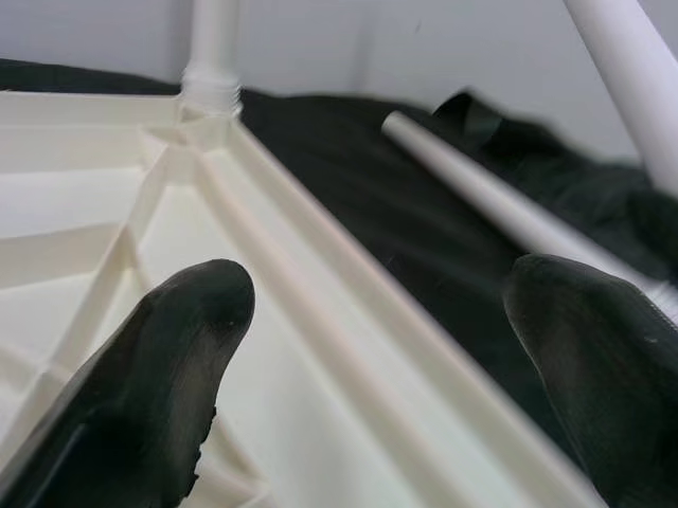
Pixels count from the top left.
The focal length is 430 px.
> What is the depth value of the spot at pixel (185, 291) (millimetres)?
approximately 76 mm
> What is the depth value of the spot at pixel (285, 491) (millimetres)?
approximately 149 mm
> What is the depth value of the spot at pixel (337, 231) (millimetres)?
approximately 257 mm
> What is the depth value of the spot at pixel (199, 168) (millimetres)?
approximately 300 mm
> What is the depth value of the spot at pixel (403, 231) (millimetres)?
approximately 331 mm
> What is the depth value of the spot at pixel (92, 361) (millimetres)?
approximately 61 mm
